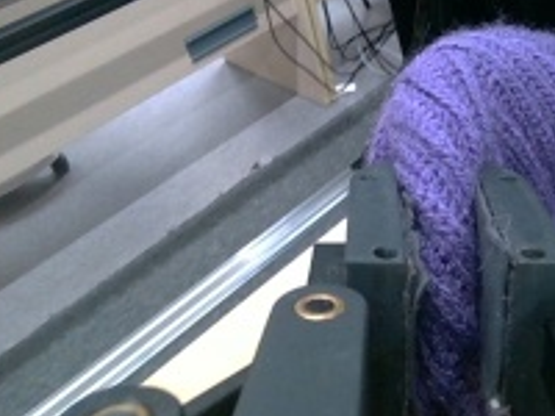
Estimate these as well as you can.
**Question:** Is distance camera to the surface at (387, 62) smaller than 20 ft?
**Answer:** yep

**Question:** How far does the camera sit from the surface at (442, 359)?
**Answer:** approx. 0.3 ft

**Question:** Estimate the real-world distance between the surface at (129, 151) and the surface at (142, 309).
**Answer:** approx. 2.1 ft

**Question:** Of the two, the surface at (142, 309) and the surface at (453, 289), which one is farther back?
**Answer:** the surface at (142, 309)

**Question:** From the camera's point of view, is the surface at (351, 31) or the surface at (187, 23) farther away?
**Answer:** the surface at (351, 31)

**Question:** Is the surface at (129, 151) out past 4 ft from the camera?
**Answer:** yep

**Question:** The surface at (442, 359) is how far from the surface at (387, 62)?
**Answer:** approx. 6.4 ft

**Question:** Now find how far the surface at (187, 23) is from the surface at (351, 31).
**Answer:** approx. 2.8 ft

